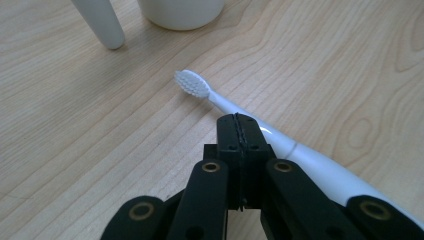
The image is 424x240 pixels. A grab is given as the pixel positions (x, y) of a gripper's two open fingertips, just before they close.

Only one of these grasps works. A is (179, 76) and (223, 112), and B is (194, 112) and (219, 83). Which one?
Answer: B

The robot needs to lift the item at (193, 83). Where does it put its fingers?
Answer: [[176, 111], [223, 77]]

